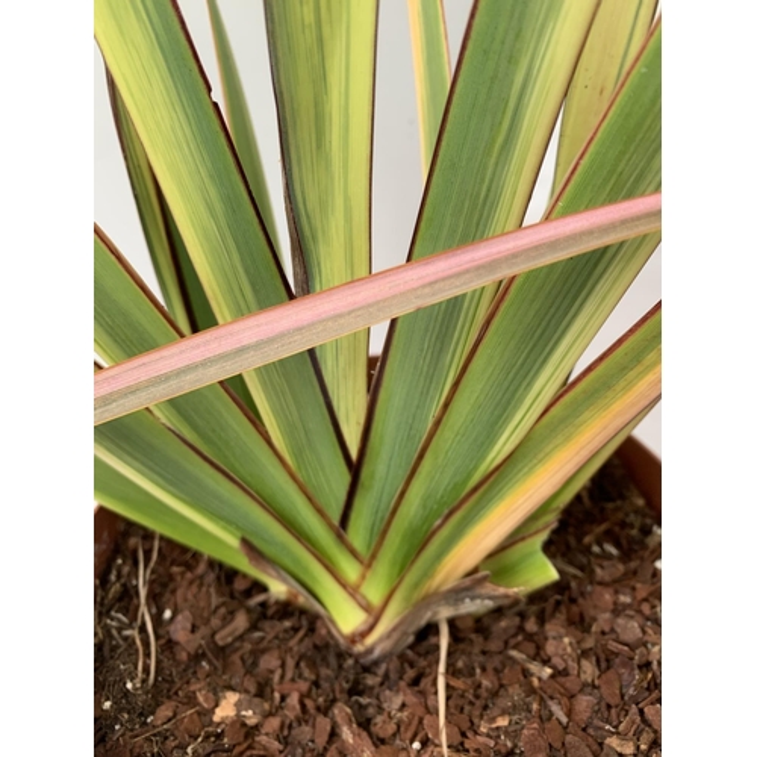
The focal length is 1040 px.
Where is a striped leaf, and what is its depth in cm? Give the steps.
Pixel: (533, 330)
Edges: (379, 594), (656, 35)
Apparent size = √((656 − 379)² + (594 − 35)²) = 624 px
Physical size ≈ 21.5 cm
Depth = focal length × physical size / apparent size = 1040 × 21.5 / 624 = 35.8 cm
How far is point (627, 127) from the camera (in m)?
0.320
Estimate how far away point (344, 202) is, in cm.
35.9
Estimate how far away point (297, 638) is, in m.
0.466
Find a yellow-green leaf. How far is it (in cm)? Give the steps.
Pixel: (536, 467)
Edges: (364, 642), (660, 312)
Apparent size = √((660 − 364)² + (642 − 312)²) = 443 px
Physical size ≈ 16.5 cm
Depth = focal length × physical size / apparent size = 1040 × 16.5 / 443 = 38.7 cm
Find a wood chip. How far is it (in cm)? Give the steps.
Pixel: (532, 665)
Edges: (507, 650), (548, 676)
Apparent size = √((548 − 507)² + (676 − 650)²) = 49 px
Physical size ≈ 2.1 cm
Depth = focal length × physical size / apparent size = 1040 × 2.1 / 49 = 44.6 cm
